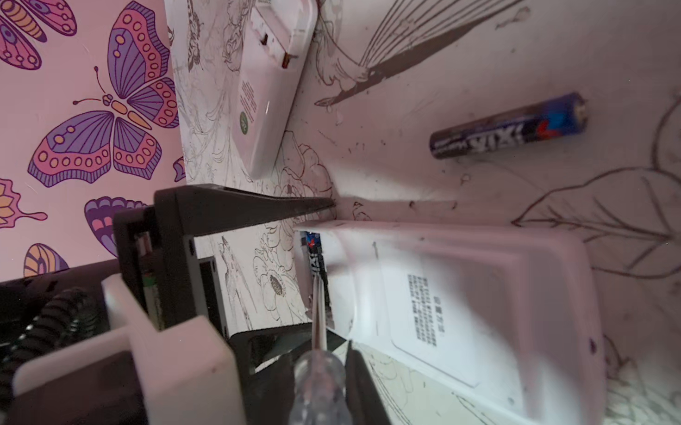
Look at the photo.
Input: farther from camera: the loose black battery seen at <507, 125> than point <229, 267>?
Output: No
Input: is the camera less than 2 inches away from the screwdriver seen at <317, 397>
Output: No
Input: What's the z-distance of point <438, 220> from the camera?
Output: 5.0 inches
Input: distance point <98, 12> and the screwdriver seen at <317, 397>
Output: 23.4 inches
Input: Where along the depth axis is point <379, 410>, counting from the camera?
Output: 2.8 inches
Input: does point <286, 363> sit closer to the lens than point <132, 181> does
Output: Yes
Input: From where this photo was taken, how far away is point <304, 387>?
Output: 3.1 inches
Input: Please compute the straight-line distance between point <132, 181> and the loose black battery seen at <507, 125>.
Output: 23.1 inches
